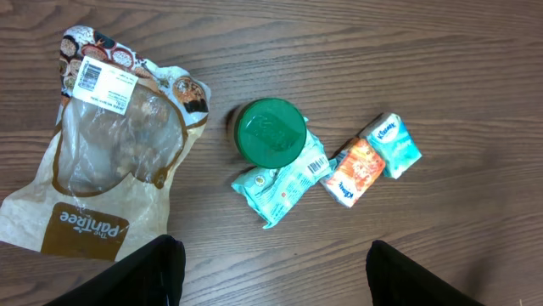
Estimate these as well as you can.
Query: The pale green package is how far from the camera?
Result: 0.308 meters
Query: Measure the gap from the fingertips to the green round lid.
Result: 0.165 meters
